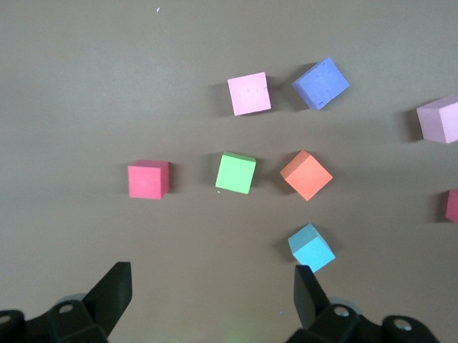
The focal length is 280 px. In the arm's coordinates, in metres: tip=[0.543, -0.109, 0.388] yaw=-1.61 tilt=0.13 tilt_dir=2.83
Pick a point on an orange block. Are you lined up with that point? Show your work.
Orange block: pixel (308, 176)
Where the gripper would land: (231, 170)
Error right in the picture ~ 0.134 m
Error up in the picture ~ -0.013 m
Picture right, in the arm's axes = (cos(yaw), sin(yaw)) = (cos(-1.61), sin(-1.61)) = (-0.039, -0.999)
Picture up, in the arm's axes = (-sin(yaw), cos(yaw)) = (0.999, -0.039)
Move = error right * picture right + error up * picture up = 0.134 * (-0.039, -0.999) + (-0.013) * (0.999, -0.039) = (-0.018, -0.133) m
Goal = tip + move = (0.543, -0.109) + (-0.018, -0.133) = (0.525, -0.242) m
Distance to move = sqrt((-0.018)**2 + (-0.133)**2) = 0.134 m
Lined up (within 0.02 m)? 0.134 >= 0.02, so no
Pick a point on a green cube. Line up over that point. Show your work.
Green cube: pixel (236, 171)
Where the gripper would land: (231, 170)
Error right in the picture ~ 0.008 m
Error up in the picture ~ -0.003 m
Picture right, in the arm's axes = (cos(yaw), sin(yaw)) = (cos(-1.61), sin(-1.61)) = (-0.039, -0.999)
Picture up, in the arm's axes = (-sin(yaw), cos(yaw)) = (0.999, -0.039)
Move = error right * picture right + error up * picture up = 0.008 * (-0.039, -0.999) + (-0.003) * (0.999, -0.039) = (-0.003, -0.008) m
Goal = tip + move = (0.543, -0.109) + (-0.003, -0.008) = (0.540, -0.117) m
Distance to move = sqrt((-0.003)**2 + (-0.008)**2) = 0.009 m
Lined up to begin with (within 0.02 m)? 0.009 < 0.02, so yes
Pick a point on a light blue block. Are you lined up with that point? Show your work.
Light blue block: pixel (323, 82)
Where the gripper would land: (231, 170)
Error right in the picture ~ 0.152 m
Error up in the picture ~ 0.146 m
Picture right, in the arm's axes = (cos(yaw), sin(yaw)) = (cos(-1.61), sin(-1.61)) = (-0.039, -0.999)
Picture up, in the arm's axes = (-sin(yaw), cos(yaw)) = (0.999, -0.039)
Move = error right * picture right + error up * picture up = 0.152 * (-0.039, -0.999) + 0.146 * (0.999, -0.039) = (0.140, -0.158) m
Goal = tip + move = (0.543, -0.109) + (0.140, -0.158) = (0.683, -0.267) m
Distance to move = sqrt(0.140**2 + (-0.158)**2) = 0.211 m
Lined up (within 0.02 m)? 0.211 >= 0.02, so no
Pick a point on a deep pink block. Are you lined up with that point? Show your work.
Deep pink block: pixel (148, 175)
Where the gripper would land: (231, 170)
Error right in the picture ~ -0.150 m
Error up in the picture ~ -0.008 m
Picture right, in the arm's axes = (cos(yaw), sin(yaw)) = (cos(-1.61), sin(-1.61)) = (-0.039, -0.999)
Picture up, in the arm's axes = (-sin(yaw), cos(yaw)) = (0.999, -0.039)
Move = error right * picture right + error up * picture up = -0.150 * (-0.039, -0.999) + (-0.008) * (0.999, -0.039) = (-0.002, 0.150) m
Goal = tip + move = (0.543, -0.109) + (-0.002, 0.150) = (0.541, 0.041) m
Distance to move = sqrt((-0.002)**2 + 0.150**2) = 0.150 m
Lined up (within 0.02 m)? 0.150 >= 0.02, so no
